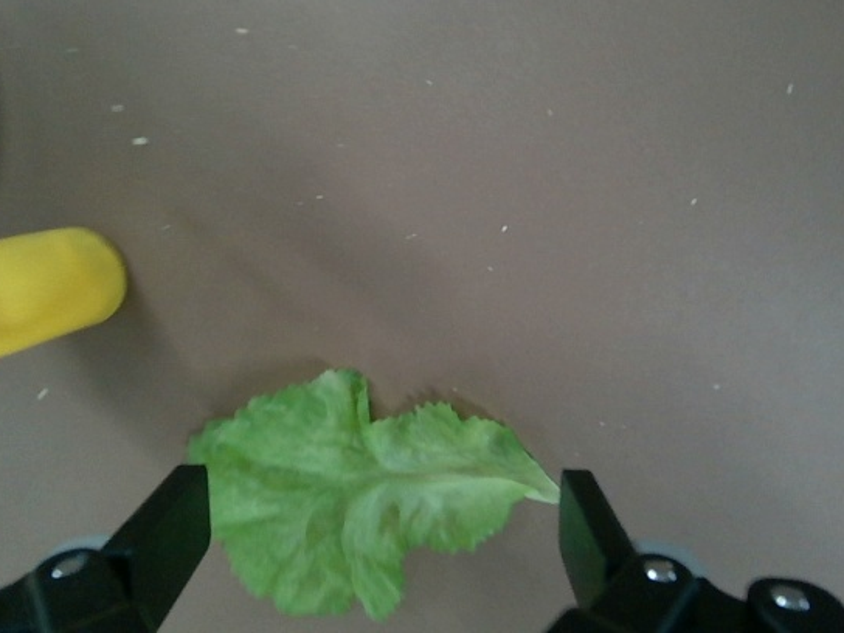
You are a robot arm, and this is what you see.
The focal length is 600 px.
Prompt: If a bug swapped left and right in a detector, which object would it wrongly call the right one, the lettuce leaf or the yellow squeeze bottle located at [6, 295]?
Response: The yellow squeeze bottle

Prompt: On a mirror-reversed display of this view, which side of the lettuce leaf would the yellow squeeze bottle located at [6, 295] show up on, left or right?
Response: Right

